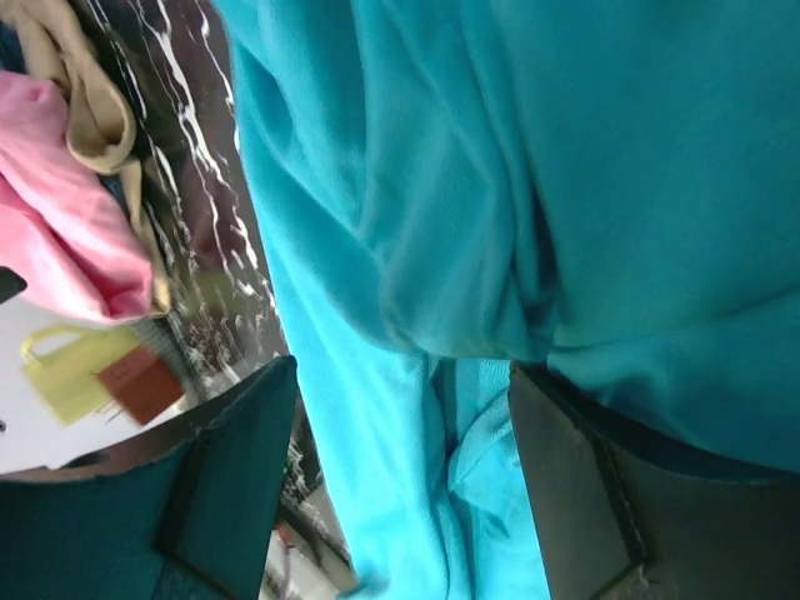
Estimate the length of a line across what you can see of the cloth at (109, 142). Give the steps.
Actual size ≈ 3.2 cm
Edges: (77, 159), (136, 129)
Size in the image = sqrt((136 - 77)^2 + (159 - 129)^2) = 66 px
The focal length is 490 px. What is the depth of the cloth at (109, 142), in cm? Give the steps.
Distance from the camera = focal length * actual size / size in the image = 490 * 3.2 / 66 = 23.8 cm
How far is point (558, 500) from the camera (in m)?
0.101
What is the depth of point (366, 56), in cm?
10.1
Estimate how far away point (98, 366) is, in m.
0.535
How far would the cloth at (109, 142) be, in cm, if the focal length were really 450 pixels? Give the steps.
Distance from the camera = focal length * actual size / size in the image = 450 * 3.2 / 66 = 21.8 cm
